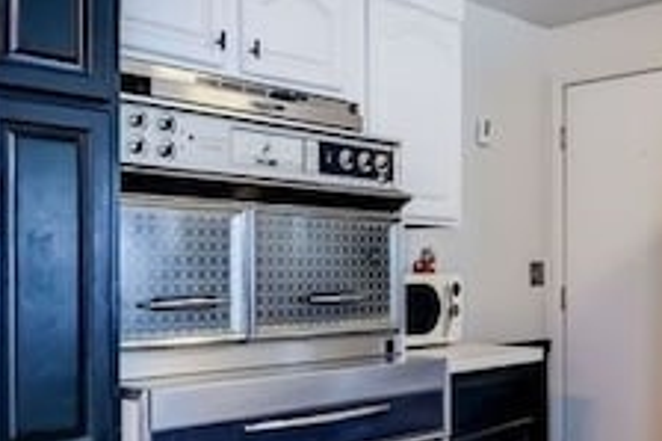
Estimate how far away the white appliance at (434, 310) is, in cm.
364.8
